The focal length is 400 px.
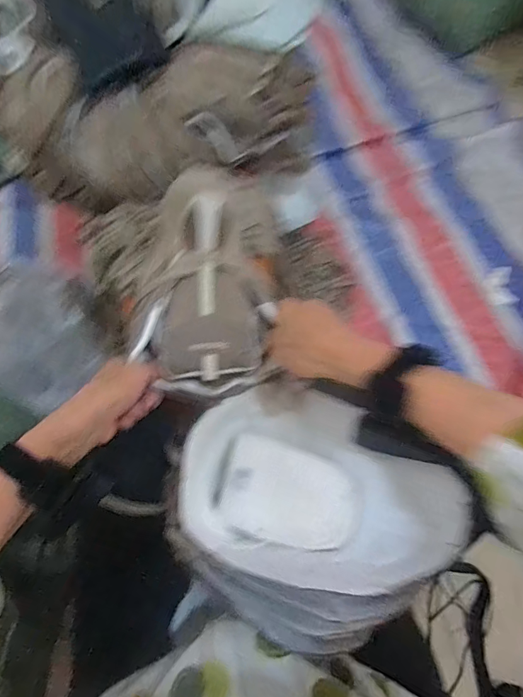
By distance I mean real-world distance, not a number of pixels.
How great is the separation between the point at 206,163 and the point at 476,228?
69.4 centimetres

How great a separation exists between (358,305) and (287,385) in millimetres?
538

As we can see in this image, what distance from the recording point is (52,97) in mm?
528

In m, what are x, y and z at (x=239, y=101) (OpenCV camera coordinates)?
(-0.029, -0.319, 0.531)

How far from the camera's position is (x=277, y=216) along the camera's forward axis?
0.912m

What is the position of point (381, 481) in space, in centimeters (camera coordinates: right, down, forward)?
(9.9, 11.0, 33.0)

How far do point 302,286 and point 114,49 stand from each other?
520 millimetres

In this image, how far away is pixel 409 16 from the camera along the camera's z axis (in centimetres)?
117.9

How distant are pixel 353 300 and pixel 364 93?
2.037 ft

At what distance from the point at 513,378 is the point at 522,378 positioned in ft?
0.054

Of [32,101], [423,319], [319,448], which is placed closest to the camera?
[319,448]

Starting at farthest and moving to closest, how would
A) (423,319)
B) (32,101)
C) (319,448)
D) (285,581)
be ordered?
1. (423,319)
2. (32,101)
3. (319,448)
4. (285,581)

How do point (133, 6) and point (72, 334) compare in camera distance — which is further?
point (72, 334)

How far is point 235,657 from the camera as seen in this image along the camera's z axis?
12.33 inches

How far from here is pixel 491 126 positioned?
3.422 ft

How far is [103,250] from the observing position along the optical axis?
0.600 meters

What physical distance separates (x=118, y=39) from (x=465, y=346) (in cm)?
79.8

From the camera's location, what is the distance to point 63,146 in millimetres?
561

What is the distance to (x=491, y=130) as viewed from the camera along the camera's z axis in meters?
1.035

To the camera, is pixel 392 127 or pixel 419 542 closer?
pixel 419 542

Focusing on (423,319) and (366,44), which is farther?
(366,44)

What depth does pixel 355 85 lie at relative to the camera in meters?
1.127

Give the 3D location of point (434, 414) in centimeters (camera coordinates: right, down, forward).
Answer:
(11.4, 4.4, 26.9)
